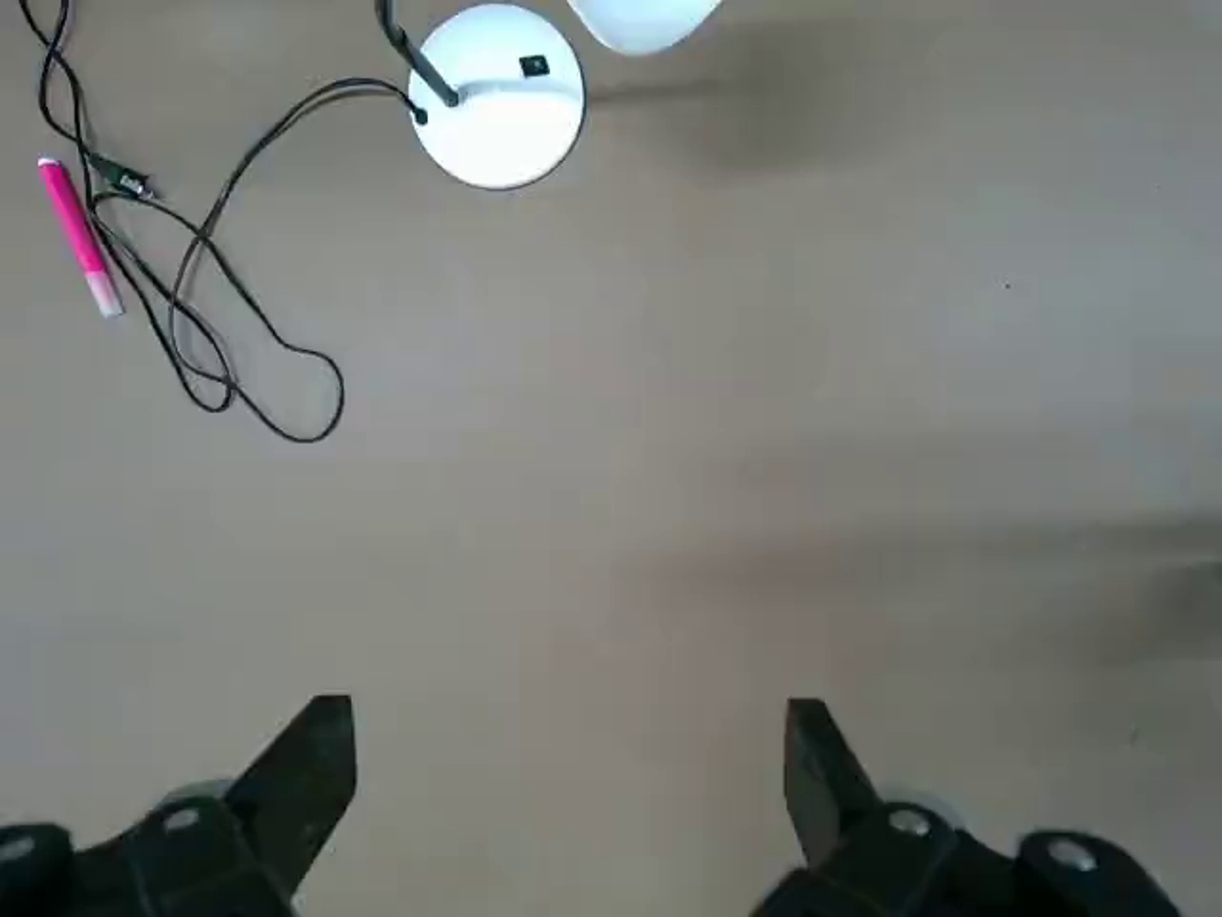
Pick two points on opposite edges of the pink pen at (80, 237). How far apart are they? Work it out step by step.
Actual size ≈ 13.3 cm
Endpoints: (47, 158), (113, 315)
Apparent size = √((113 - 47)² + (315 - 158)²) = 170 px
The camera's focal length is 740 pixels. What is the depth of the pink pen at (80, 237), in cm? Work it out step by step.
Depth = focal length · actual size / apparent size = 740 · 13.3 / 170 = 57.9 cm
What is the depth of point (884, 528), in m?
0.618
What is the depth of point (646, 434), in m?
0.617
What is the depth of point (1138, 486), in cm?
60.8
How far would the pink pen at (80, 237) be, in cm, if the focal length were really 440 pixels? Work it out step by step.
Depth = focal length · actual size / apparent size = 440 · 13.3 / 170 = 34.4 cm
